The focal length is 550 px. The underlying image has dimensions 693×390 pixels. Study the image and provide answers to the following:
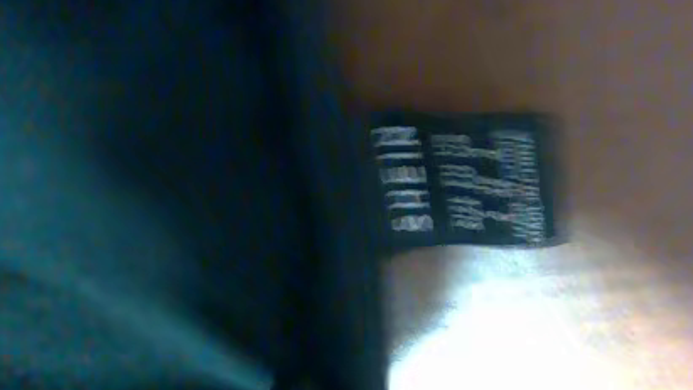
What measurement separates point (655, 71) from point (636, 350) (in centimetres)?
4.1

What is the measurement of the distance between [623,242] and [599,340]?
1.6 centimetres

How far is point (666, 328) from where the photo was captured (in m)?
0.08

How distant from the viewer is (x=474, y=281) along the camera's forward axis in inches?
3.19

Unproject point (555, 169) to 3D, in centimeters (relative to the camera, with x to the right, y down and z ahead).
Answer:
(2.7, -0.3, 7.3)

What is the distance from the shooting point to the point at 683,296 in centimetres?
7.8

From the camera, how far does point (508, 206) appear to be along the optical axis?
0.08 m

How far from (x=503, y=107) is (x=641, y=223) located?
0.080 ft

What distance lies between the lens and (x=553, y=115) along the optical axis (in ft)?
0.23

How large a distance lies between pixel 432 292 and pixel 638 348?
3.1 cm

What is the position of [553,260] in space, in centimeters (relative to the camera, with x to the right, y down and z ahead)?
(2.9, 0.9, 7.8)

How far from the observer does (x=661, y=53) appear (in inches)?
2.61

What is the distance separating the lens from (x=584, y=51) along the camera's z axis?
0.220ft

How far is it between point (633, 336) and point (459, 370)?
26 mm

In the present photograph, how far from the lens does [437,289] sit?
83mm

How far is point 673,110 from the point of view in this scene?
6.9cm

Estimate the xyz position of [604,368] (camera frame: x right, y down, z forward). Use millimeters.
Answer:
(39, 26, 84)
